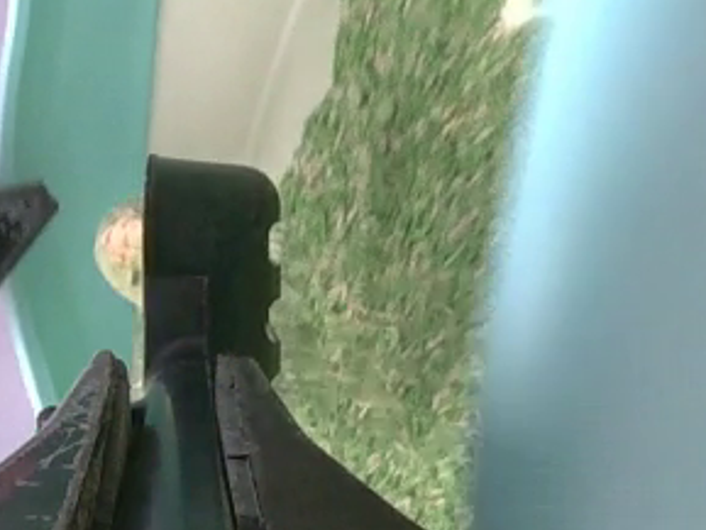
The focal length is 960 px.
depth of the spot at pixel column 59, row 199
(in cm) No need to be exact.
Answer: 35
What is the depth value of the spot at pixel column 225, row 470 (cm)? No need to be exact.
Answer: 10
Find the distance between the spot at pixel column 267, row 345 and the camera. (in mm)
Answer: 185
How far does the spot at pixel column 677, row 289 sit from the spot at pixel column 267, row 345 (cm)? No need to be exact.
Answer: 9
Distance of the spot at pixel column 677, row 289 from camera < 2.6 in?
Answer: No
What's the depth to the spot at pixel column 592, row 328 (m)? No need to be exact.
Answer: 0.11
